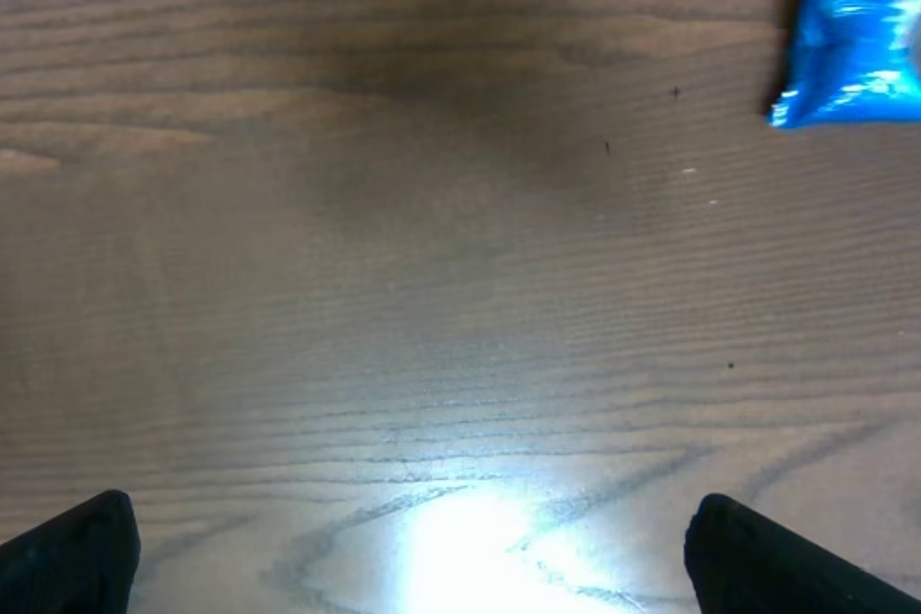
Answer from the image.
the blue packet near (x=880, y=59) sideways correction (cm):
19.5 right
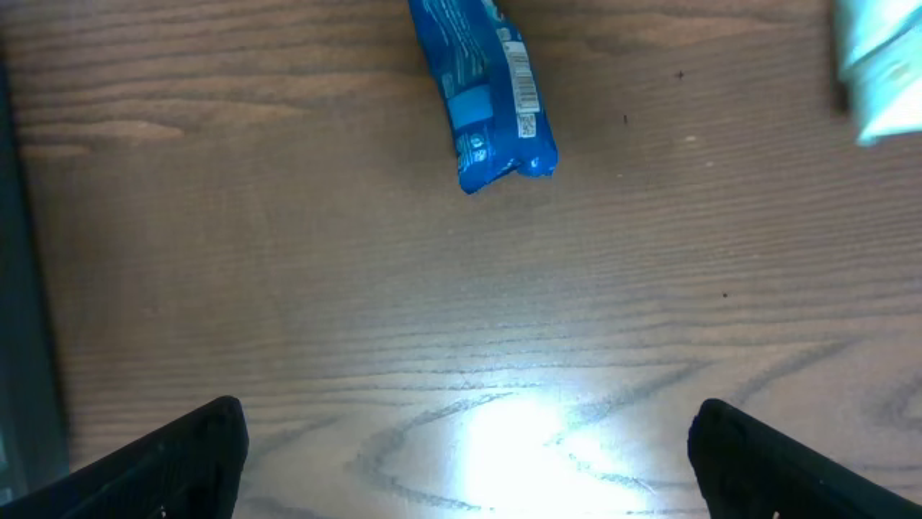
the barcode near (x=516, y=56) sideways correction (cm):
2.6 right
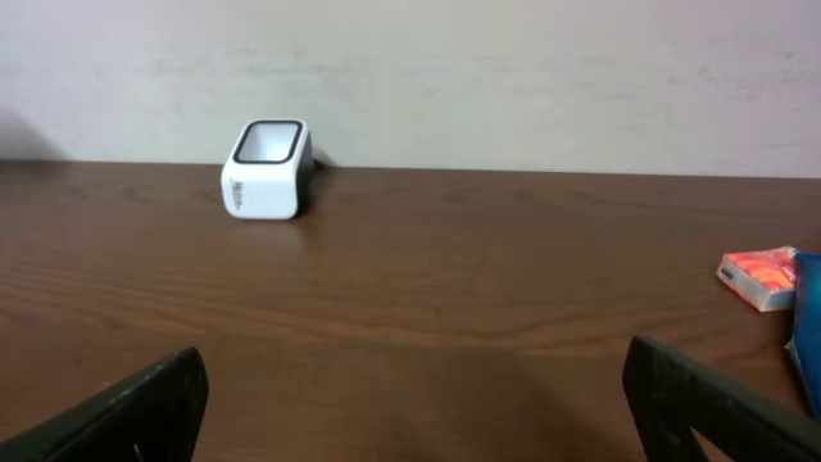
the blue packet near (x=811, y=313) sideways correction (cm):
28.3 right
